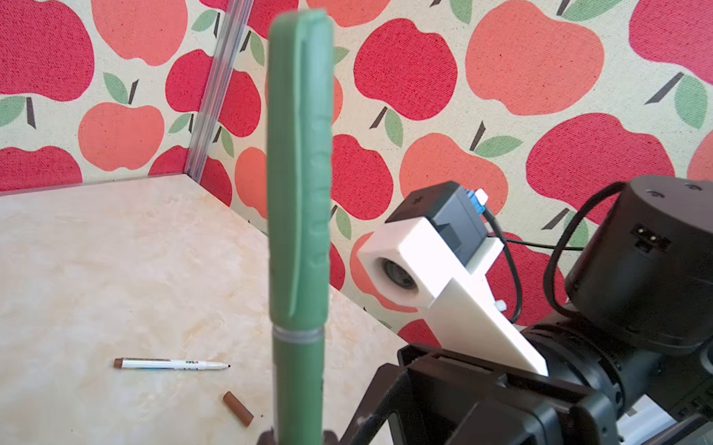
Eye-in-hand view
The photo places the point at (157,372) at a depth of 35.0 cm.
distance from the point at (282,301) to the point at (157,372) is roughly 38.1 cm
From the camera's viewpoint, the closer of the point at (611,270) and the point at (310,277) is the point at (310,277).
